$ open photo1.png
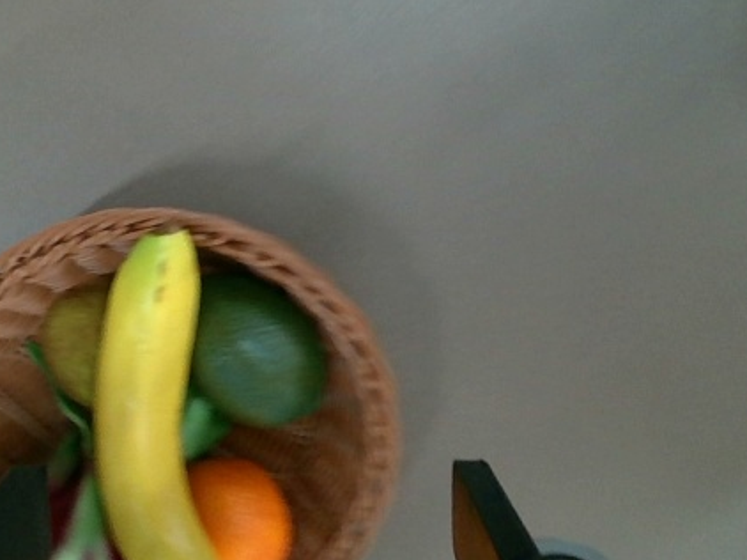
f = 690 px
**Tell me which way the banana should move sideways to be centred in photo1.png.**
right

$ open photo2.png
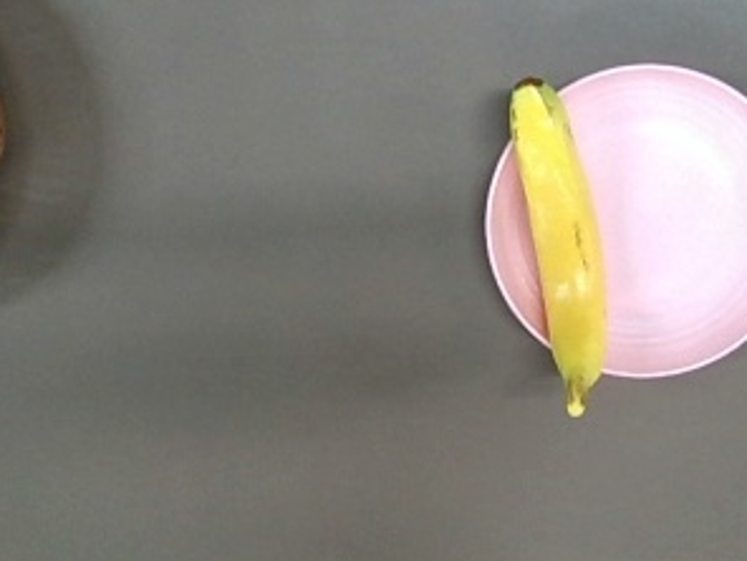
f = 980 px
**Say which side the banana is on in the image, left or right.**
right

